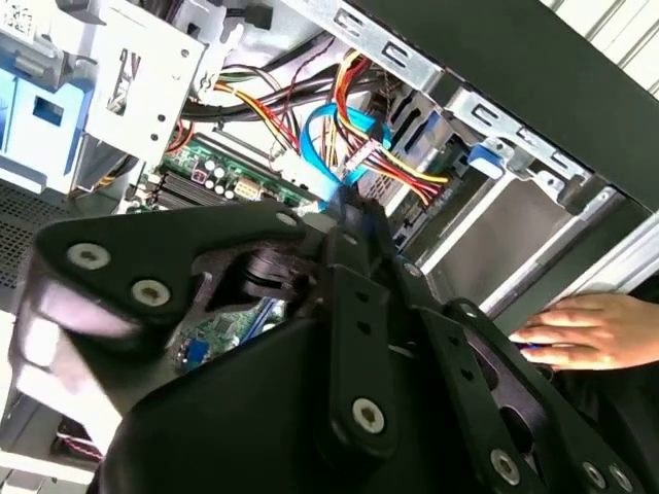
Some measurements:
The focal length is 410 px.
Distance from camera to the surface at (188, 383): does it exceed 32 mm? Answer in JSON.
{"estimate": true}
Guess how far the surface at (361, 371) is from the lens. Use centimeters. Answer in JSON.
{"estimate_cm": 7.3}
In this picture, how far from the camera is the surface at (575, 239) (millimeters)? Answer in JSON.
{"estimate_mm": 210}
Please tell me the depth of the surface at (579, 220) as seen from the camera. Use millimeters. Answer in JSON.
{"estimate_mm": 207}
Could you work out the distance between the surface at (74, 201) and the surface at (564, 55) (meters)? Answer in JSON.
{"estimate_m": 0.363}
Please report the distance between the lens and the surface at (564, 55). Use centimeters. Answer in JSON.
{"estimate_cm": 15.8}
